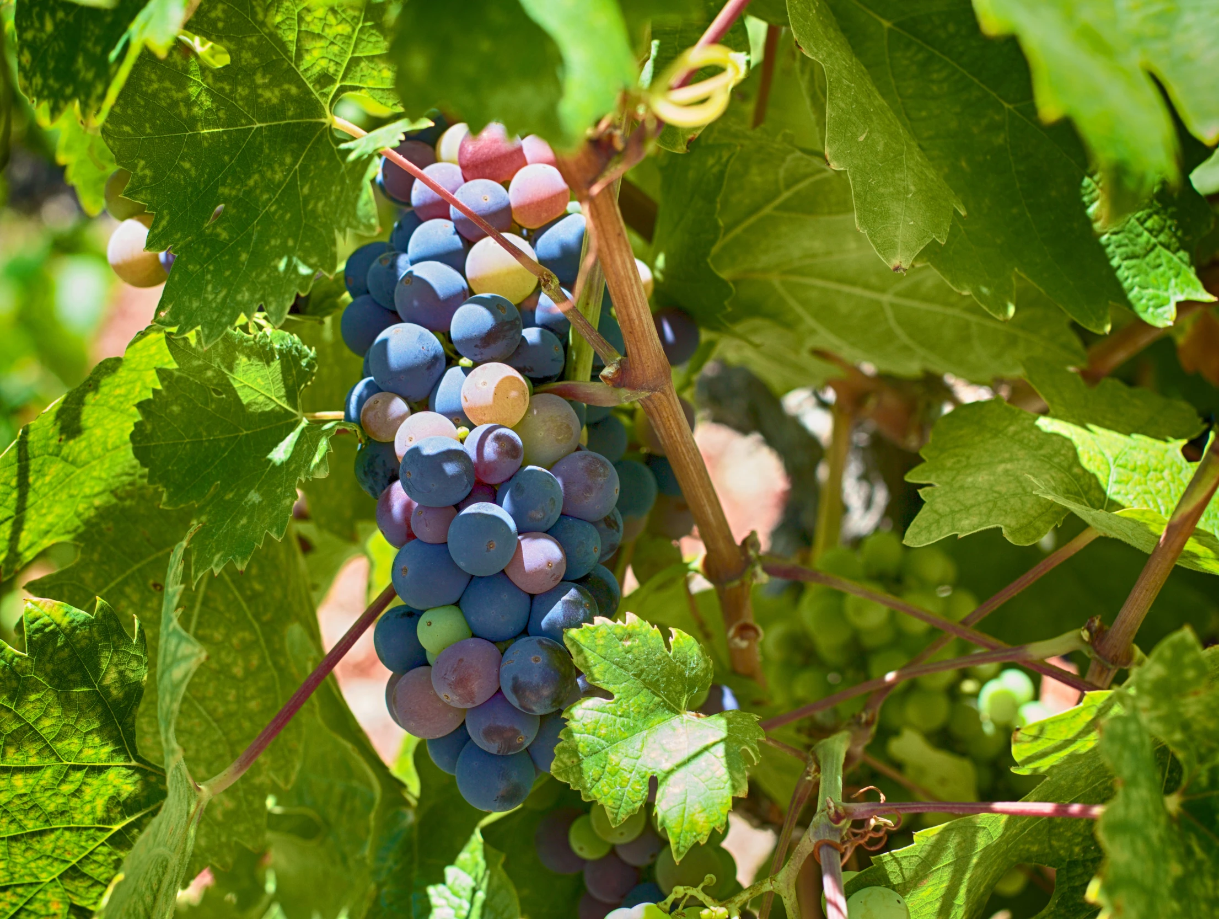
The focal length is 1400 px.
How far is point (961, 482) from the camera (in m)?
0.31
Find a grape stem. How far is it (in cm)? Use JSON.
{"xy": [504, 244], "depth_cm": 26.5}
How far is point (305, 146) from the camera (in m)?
0.29
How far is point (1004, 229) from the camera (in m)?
0.31
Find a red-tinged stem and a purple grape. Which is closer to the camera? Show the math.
Red-tinged stem: pixel (913, 611), depth: about 30.8 cm
Purple grape: pixel (501, 726), depth: about 26.5 cm
Depths: 26.5 < 30.8
Closer: purple grape
